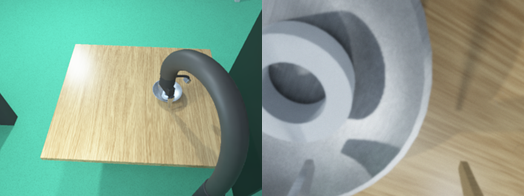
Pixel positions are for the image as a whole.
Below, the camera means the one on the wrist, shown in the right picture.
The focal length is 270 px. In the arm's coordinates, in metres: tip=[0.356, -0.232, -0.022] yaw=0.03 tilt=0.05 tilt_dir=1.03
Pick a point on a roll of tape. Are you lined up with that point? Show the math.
Roll of tape: pixel (273, 104)
Going straight down, the gripper lands at: (385, 135)
Offset right in the picture ≈ -0.057 m
Offset up in the picture ≈ 0.034 m
Picture right, in the arm's axes = (cos(yaw), sin(yaw)) = (cos(0.03), sin(0.03)) = (1.000, 0.030)
Picture up, in the arm's axes = (-sin(yaw), cos(yaw)) = (-0.030, 1.000)
Move = offset right × picture right + offset up × picture up = -0.057 × (1.000, 0.030) + 0.034 × (-0.030, 1.000) = (-0.058, 0.032) m
Target = tip + move = (0.356, -0.232) + (-0.058, 0.032) = (0.298, -0.200) m
Distance to move = √((-0.058)² + 0.032²) = 0.066 m
Lined up (within 0.02 m)? 0.066 ≥ 0.02, so no
